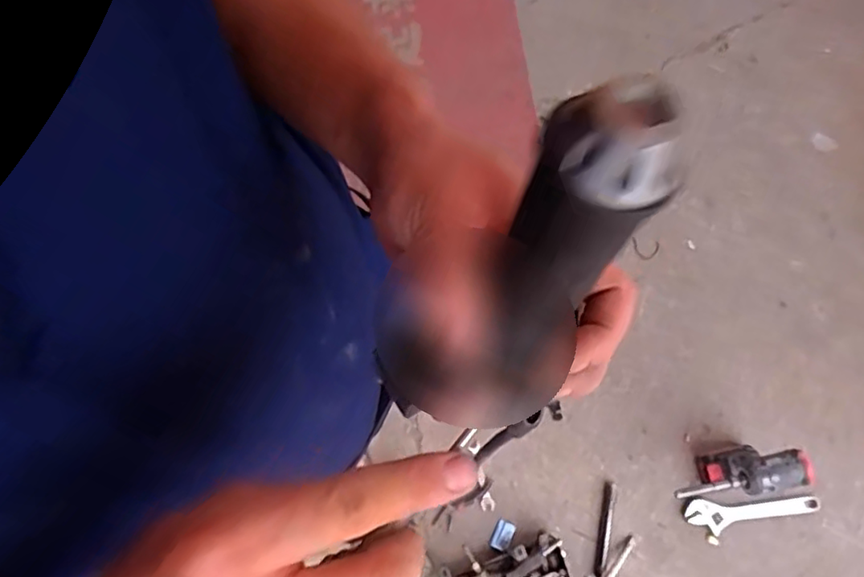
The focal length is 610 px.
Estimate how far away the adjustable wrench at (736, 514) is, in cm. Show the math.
Edge pixels: (682, 515), (818, 510)
Actual size across the line of sight ≈ 28.5 cm
Size in pixels = √((818 − 682)² + (515 − 510)²) = 136 px
Distance from the camera = focal length × actual size ÷ size in pixels = 610 × 28.5 ÷ 136 = 127.8 cm
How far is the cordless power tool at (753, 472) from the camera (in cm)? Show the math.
Edge pixels: (676, 496), (812, 467)
Actual size across the line of sight ≈ 27.2 cm
Size in pixels = √((812 − 676)² + (496 − 467)²) = 139 px
Distance from the camera = focal length × actual size ÷ size in pixels = 610 × 27.2 ÷ 139 = 119.4 cm
